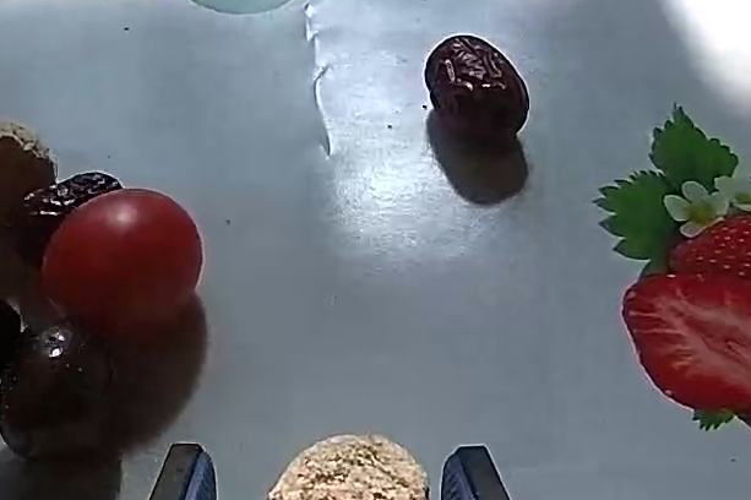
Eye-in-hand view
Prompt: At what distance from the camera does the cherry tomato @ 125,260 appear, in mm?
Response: 133mm.

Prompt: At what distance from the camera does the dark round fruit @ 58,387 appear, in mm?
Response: 126mm.

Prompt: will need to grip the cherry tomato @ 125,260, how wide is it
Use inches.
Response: 1.2in.

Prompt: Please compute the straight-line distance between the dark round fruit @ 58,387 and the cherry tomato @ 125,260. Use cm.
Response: 2.6cm.

